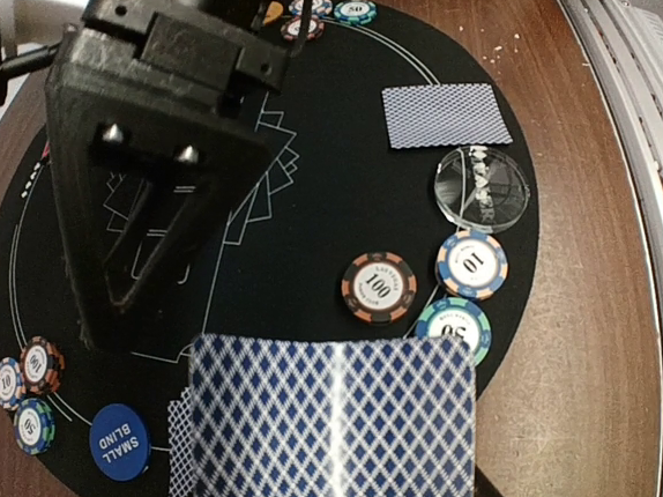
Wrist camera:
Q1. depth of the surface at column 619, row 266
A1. The depth is 200 millimetres.

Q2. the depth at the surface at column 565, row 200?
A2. About 223 millimetres.

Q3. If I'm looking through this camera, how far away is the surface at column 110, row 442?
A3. I'd say 193 millimetres.

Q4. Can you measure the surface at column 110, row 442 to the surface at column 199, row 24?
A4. About 229 millimetres, straight-line.

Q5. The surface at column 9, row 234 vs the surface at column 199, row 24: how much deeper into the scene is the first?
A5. Depth difference is 195 millimetres.

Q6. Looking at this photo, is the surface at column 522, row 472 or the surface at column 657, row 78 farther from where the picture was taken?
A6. It's the surface at column 657, row 78.

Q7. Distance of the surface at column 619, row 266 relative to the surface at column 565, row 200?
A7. Roughly 57 millimetres.

